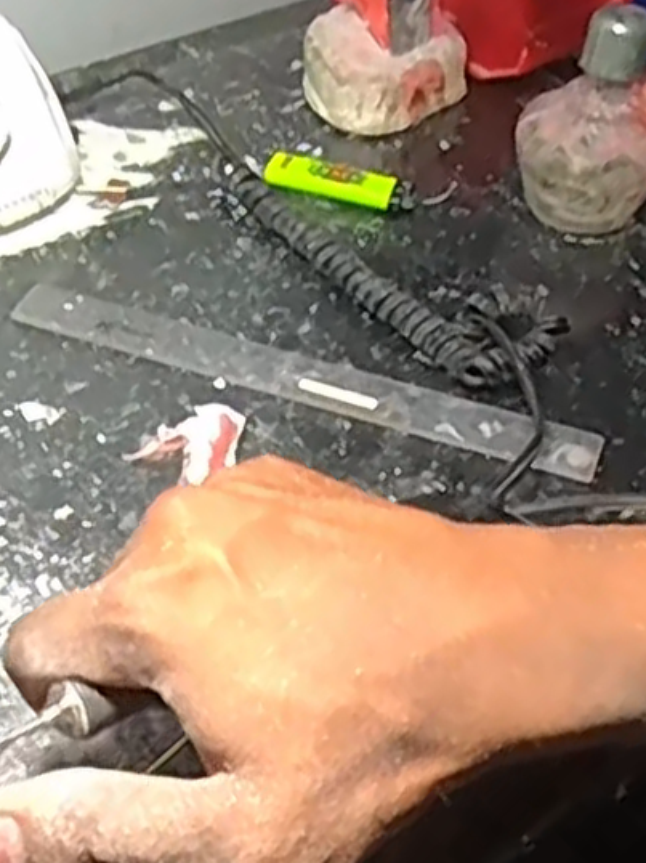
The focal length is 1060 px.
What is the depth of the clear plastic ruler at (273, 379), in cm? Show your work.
Endpoints: (18, 301), (597, 460)
True size ≈ 26.2 cm
Size in the image = √((597 − 18)² + (460 − 301)²) = 600 px
Depth = focal length × true size ÷ size in the image = 1060 × 26.2 ÷ 600 = 46.3 cm
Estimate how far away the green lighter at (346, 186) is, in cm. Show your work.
Endpoints: (264, 166), (412, 201)
True size ≈ 8.1 cm
Size in the image = √((412 − 264)² + (201 − 166)²) = 152 px
Depth = focal length × true size ÷ size in the image = 1060 × 8.1 ÷ 152 = 56.5 cm
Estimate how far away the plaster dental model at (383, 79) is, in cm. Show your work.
Endpoints: (302, 70), (465, 70)
True size ≈ 9.6 cm
Size in the image = 465 − 302 = 163 px
Depth = focal length × true size ÷ size in the image = 1060 × 9.6 ÷ 163 = 62.4 cm
